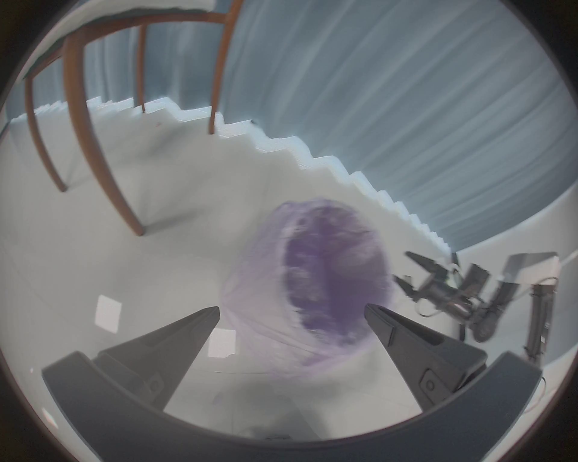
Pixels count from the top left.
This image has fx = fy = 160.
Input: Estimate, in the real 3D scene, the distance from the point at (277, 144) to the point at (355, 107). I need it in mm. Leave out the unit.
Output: 338
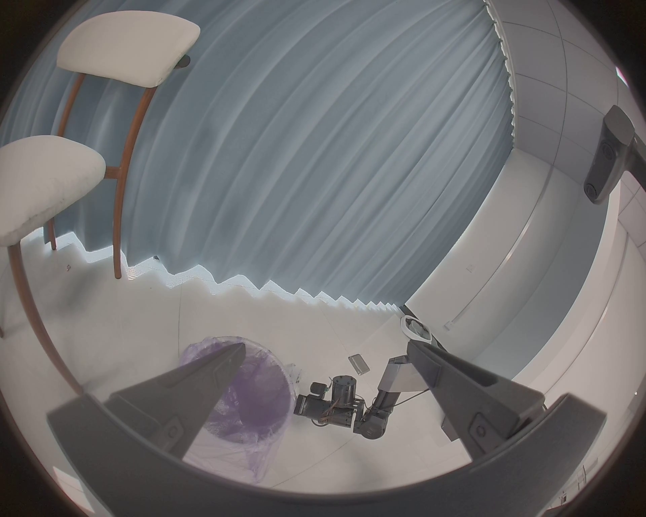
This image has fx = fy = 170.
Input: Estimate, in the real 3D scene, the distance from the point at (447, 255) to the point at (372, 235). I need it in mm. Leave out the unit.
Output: 1361
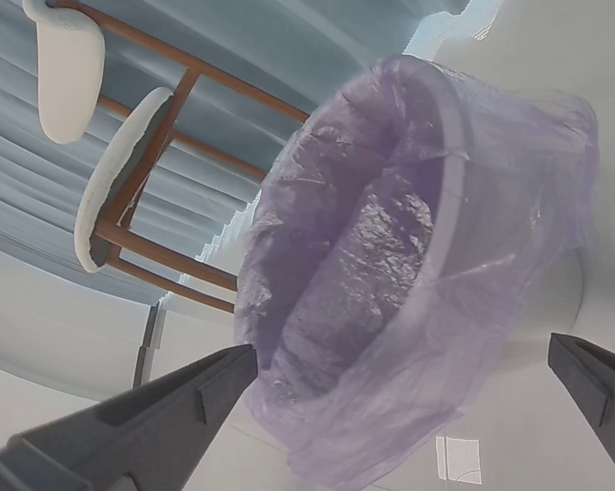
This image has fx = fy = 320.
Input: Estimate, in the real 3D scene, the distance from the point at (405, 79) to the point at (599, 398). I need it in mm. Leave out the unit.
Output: 174
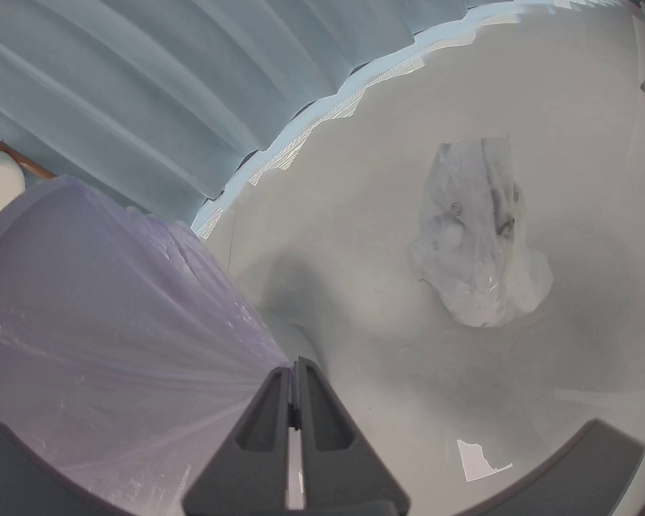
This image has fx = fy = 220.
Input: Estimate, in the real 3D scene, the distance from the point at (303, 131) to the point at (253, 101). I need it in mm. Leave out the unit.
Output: 145
